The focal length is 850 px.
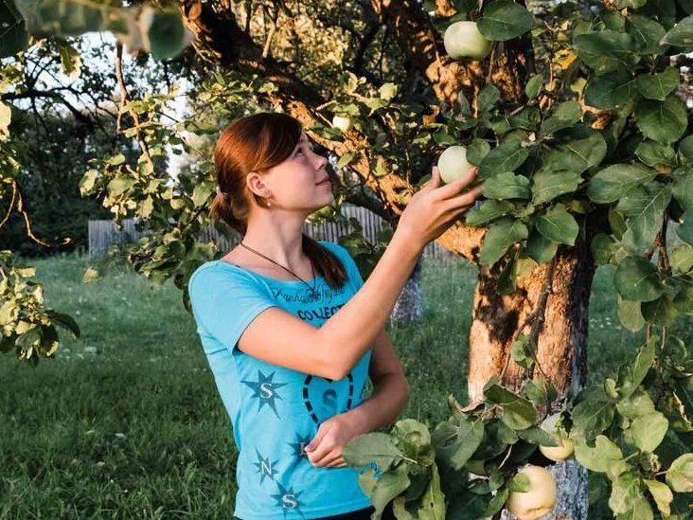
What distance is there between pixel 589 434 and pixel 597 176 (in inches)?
14.0

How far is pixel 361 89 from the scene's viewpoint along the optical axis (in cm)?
293

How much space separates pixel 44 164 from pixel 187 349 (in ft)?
9.17

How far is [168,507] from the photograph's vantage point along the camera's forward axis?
4367 mm

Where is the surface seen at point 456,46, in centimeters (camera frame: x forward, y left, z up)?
(148, -19, 37)

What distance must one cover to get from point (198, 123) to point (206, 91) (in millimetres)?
131

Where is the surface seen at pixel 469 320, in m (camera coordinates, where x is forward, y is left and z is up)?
(8.87, -1.28, -0.63)

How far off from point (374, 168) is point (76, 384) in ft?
15.6

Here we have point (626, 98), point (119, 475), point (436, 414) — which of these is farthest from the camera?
point (436, 414)

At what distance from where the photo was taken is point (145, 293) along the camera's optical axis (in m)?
11.9

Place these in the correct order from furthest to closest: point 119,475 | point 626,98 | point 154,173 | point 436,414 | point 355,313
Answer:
1. point 436,414
2. point 119,475
3. point 154,173
4. point 355,313
5. point 626,98

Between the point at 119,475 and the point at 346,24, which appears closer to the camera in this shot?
the point at 119,475

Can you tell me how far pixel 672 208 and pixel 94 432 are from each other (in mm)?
4789

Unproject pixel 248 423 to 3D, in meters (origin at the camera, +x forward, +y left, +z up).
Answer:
(1.79, 0.21, -0.34)

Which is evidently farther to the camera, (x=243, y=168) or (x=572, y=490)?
(x=572, y=490)

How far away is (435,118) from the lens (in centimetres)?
303

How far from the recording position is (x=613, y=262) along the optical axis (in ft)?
4.47

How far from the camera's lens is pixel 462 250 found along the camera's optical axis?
119 inches

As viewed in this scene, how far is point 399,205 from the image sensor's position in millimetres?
2989

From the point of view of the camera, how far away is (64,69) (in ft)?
7.99

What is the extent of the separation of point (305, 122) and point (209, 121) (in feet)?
1.18

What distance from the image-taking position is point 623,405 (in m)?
1.16
